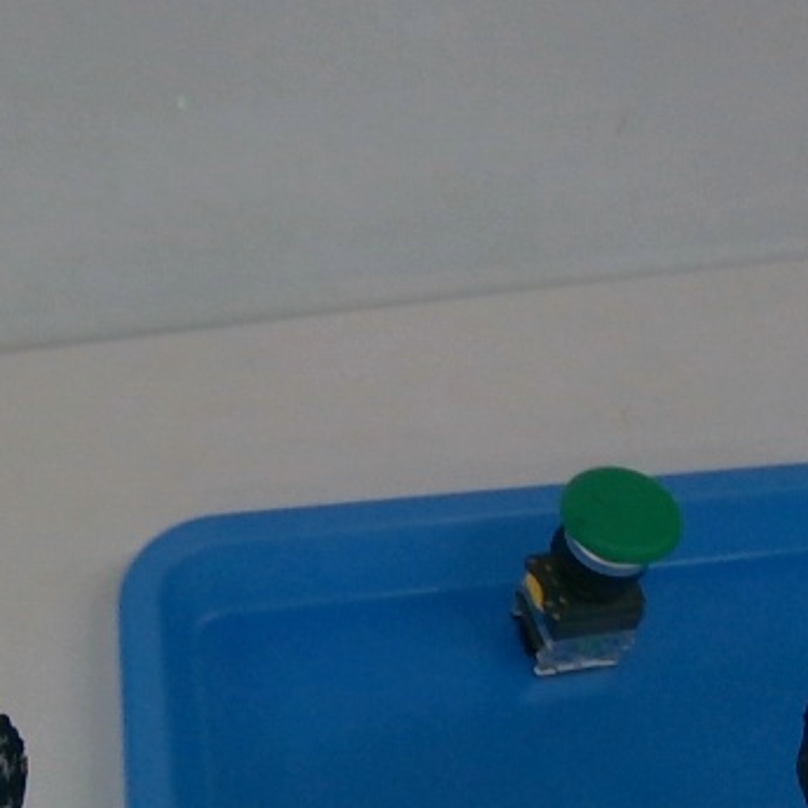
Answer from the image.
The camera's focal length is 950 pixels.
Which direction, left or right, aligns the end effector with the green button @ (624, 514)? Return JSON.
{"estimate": "right"}
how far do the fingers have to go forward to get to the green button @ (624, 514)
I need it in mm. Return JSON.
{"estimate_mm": 180}
